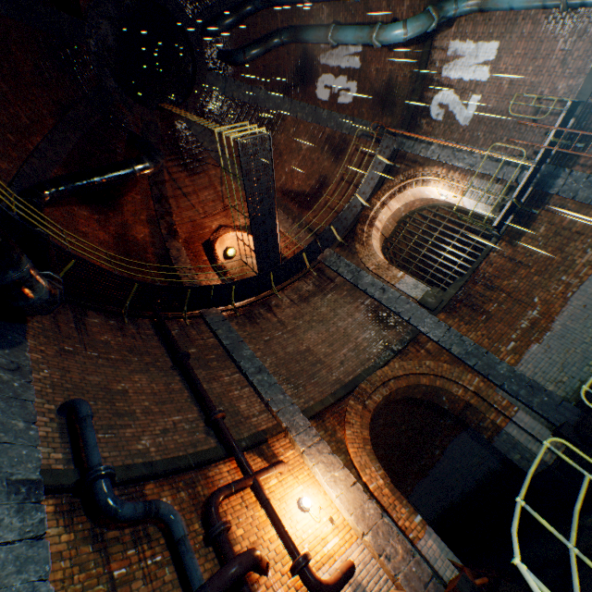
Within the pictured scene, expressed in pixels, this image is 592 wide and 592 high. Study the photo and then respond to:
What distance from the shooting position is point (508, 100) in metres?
8.96

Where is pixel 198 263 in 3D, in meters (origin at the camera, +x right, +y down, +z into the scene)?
(-4.08, -1.37, 12.37)

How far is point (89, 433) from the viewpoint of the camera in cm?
428

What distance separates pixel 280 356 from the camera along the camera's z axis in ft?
31.2

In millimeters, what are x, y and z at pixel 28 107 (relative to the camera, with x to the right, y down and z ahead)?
(-8347, -5868, 9227)

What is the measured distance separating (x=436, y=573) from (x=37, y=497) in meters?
6.66

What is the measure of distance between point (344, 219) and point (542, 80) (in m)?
6.97

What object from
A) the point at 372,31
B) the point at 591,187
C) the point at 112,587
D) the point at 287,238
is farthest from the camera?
the point at 287,238

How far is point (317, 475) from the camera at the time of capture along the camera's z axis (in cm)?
649

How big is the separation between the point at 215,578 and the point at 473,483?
11.0 metres

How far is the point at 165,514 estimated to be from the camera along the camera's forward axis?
4.18m

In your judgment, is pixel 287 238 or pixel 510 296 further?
pixel 287 238

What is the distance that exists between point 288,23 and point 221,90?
3.74 metres

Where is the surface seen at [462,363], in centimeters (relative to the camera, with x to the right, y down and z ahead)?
(498, 200, 882)

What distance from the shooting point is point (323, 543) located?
17.9 feet

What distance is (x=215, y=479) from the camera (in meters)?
5.56

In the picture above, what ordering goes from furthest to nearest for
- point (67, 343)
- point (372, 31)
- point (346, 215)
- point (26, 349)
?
point (346, 215), point (372, 31), point (67, 343), point (26, 349)

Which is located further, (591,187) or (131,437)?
(591,187)

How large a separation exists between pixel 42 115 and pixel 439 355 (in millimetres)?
14836

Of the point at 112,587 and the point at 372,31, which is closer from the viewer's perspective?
the point at 112,587

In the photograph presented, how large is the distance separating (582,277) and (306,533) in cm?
950

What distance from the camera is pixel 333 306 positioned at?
1118 centimetres

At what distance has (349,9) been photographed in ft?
36.0
